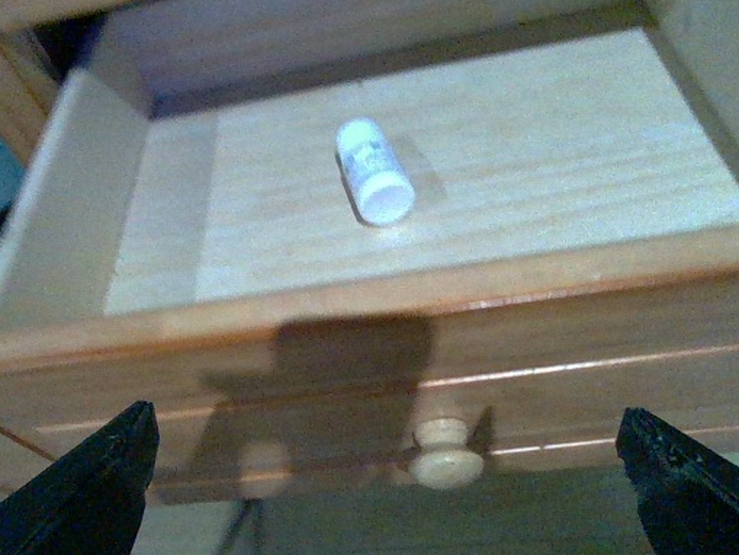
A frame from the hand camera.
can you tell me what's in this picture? an open wooden drawer with a small white cylindrical container lying inside, and dark gripper fingers at the lower corners.
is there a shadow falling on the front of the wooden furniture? yes, there's a dark shadow across the front.
farther from camera: point x=192, y=279 or point x=320, y=137? Point x=320, y=137.
Give an estimate of the distance between the round knob seen at x=449, y=455 and point x=320, y=137. Use inches. Roughly is fine. 9 inches.
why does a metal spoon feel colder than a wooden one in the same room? metal conducts heat away from your hand faster than wood does.
Tell me which of point x=523, y=35 and point x=28, y=435 sits nearer to the lens. Point x=28, y=435.
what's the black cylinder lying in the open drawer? it's white, not black
Could you check which is nearer to the camera, the round knob seen at x=449, y=455 or point x=687, y=295? Point x=687, y=295.
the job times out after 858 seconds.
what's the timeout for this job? 858 seconds
